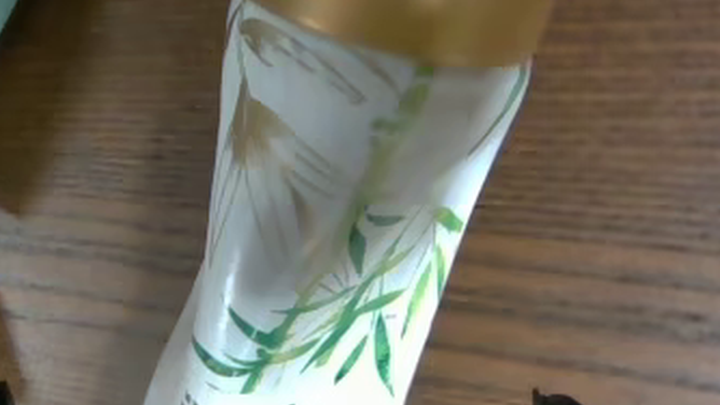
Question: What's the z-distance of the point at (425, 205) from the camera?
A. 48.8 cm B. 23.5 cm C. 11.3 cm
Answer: C

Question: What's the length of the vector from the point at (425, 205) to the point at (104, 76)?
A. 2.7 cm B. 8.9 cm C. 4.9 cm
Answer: B

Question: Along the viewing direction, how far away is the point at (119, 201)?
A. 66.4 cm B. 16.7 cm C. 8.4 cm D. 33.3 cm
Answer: B

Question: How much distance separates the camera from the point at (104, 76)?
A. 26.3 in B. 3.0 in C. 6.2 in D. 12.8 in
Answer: C

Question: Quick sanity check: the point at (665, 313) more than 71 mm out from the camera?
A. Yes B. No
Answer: A

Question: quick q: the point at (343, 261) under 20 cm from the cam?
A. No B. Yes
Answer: B

